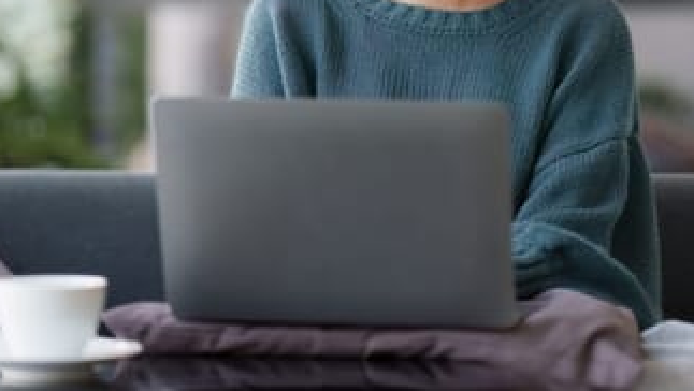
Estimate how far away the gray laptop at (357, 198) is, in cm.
314.7
